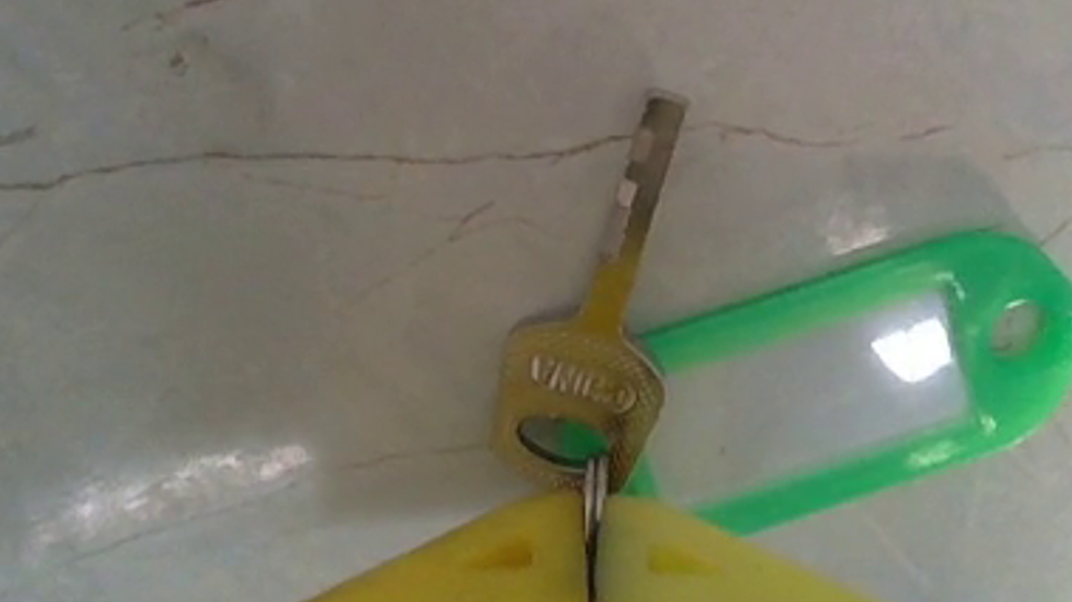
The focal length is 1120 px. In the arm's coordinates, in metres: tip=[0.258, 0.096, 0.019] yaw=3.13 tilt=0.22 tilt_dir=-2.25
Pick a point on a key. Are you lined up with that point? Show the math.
Key: pixel (615, 306)
Where the gripper would land: (577, 503)
Gap right in the picture ~ 0.004 m
Gap up in the picture ~ 0.019 m
Picture right, in the arm's axes = (cos(yaw), sin(yaw)) = (cos(3.13), sin(3.13)) = (-1.000, 0.012)
Picture up, in the arm's axes = (-sin(yaw), cos(yaw)) = (-0.012, -1.000)
Move = gap right * picture right + gap up * picture up = 0.004 * (-1.000, 0.012) + 0.019 * (-0.012, -1.000) = (-0.004, -0.019) m
Target = tip + move = (0.258, 0.096) + (-0.004, -0.019) = (0.254, 0.077) m
Length of the move = sqrt((-0.004)**2 + (-0.019)**2) = 0.019 m
Lined up (within 0.02 m)? 0.019 < 0.02, so yes
